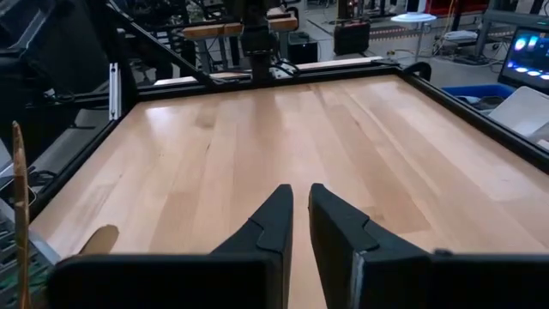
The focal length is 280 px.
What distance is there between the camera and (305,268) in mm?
286

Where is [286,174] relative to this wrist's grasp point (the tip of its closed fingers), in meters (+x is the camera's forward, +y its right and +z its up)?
(0.315, 0.008, -0.013)

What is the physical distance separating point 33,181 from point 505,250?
2.031ft

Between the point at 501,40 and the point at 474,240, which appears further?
the point at 501,40

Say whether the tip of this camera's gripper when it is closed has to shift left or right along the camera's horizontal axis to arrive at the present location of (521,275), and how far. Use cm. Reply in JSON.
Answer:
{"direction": "right", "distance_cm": 2.0}

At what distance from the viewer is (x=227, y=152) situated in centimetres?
49.2

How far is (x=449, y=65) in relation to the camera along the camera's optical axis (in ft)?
10.657

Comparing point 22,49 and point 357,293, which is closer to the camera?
point 357,293

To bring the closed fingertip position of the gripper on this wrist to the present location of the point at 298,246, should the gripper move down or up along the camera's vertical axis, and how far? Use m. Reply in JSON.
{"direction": "down", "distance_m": 0.084}

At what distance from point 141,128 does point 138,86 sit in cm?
23.7

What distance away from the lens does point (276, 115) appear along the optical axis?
1.978ft

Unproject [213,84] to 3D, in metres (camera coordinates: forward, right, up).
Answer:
(0.747, -0.163, 0.186)

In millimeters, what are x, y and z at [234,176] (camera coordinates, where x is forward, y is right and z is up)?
(431, -61, -34)

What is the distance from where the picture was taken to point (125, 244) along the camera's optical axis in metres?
0.333

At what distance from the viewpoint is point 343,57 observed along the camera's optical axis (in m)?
3.725

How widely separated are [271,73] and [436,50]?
375.1cm

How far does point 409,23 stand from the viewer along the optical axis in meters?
2.576

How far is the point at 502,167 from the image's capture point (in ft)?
1.287

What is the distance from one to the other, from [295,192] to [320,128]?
0.190 metres

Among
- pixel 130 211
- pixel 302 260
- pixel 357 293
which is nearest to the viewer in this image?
pixel 357 293

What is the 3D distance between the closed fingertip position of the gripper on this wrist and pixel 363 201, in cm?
27.6

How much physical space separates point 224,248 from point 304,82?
0.737m

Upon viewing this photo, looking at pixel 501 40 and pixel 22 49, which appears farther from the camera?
pixel 501 40

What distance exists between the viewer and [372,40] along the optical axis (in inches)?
162.28

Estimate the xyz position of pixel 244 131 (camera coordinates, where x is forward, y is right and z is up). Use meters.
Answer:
(0.554, -0.057, 0.044)

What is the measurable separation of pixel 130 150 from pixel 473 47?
4344mm

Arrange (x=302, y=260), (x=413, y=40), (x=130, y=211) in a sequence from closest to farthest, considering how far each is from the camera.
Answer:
1. (x=302, y=260)
2. (x=130, y=211)
3. (x=413, y=40)
